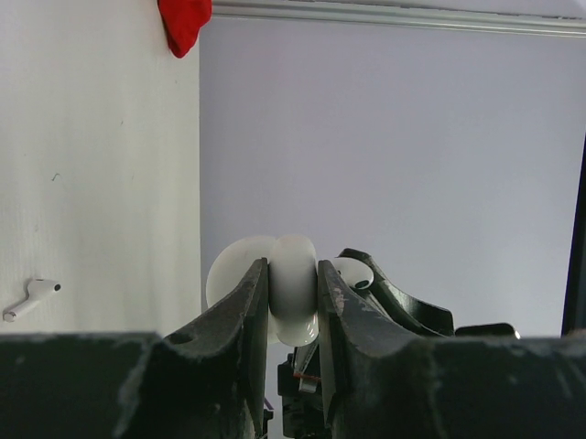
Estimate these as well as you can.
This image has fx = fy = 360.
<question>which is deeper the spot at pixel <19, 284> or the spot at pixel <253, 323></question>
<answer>The spot at pixel <19, 284>.</answer>
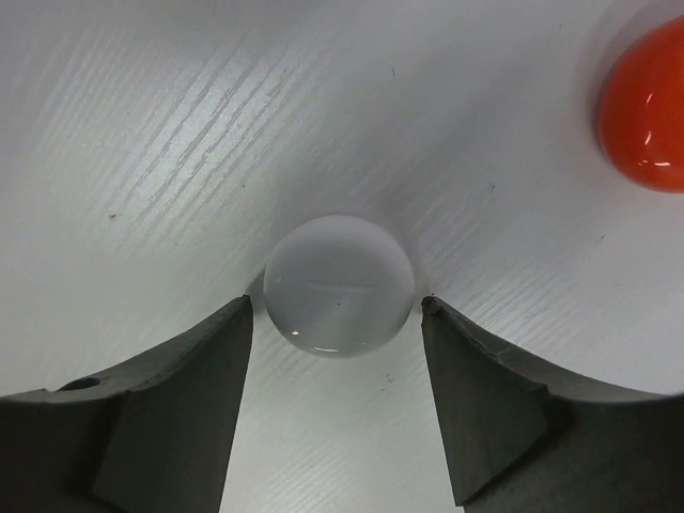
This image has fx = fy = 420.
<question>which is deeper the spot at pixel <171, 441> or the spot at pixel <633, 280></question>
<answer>The spot at pixel <633, 280>.</answer>
